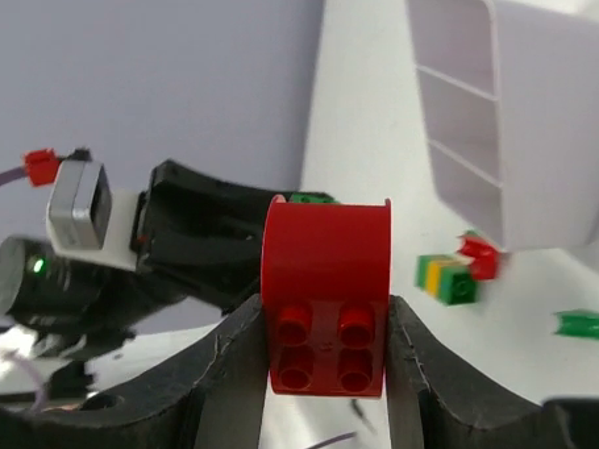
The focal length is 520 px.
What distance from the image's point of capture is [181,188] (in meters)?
0.36

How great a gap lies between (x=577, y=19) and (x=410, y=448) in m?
0.26

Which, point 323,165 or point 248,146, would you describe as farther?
point 248,146

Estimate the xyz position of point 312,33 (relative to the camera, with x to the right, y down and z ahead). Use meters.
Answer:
(0.023, -0.312, 0.858)

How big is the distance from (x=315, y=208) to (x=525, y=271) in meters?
0.32

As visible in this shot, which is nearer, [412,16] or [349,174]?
[412,16]

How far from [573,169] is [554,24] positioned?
0.308ft

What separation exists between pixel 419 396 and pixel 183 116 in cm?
84.2

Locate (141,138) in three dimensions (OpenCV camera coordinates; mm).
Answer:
(-253, -138, 865)

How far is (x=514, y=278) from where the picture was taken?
0.41 metres

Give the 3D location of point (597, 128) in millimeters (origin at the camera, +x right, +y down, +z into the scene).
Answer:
(177, -58, 294)

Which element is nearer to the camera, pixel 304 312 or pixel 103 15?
pixel 304 312

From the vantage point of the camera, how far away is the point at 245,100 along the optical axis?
0.88 metres

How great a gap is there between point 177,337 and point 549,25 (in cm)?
59.3

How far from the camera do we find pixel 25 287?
355 millimetres

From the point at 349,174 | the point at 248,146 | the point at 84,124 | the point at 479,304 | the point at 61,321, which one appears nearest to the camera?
the point at 61,321

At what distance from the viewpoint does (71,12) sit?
0.77 m

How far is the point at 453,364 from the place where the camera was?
90mm

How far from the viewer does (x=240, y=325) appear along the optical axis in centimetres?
11.7

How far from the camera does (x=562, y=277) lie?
1.187 feet

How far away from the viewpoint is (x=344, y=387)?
0.14 meters

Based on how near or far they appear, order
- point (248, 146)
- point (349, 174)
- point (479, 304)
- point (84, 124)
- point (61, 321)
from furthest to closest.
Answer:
point (248, 146) > point (84, 124) > point (349, 174) > point (479, 304) > point (61, 321)

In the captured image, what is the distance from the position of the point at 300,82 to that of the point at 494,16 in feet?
2.19
